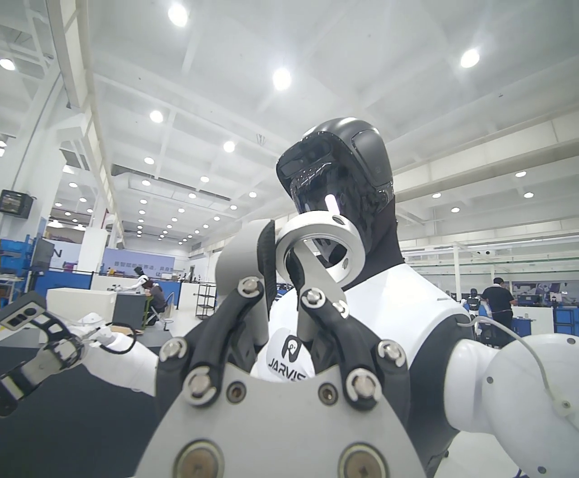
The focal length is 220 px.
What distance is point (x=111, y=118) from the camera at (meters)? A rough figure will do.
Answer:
Around 4.7 meters.
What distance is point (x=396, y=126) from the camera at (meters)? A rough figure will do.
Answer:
Around 4.5 meters.
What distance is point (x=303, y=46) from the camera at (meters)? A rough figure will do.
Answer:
Around 3.4 meters.
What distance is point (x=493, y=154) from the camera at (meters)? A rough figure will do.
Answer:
Around 3.9 meters.
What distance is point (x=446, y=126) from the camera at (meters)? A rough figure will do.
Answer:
Around 4.2 meters.
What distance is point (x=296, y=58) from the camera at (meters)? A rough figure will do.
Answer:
Around 3.5 meters.
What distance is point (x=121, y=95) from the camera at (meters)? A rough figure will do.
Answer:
Around 4.2 meters.
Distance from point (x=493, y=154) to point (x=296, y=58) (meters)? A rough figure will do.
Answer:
Looks like 4.2 meters.
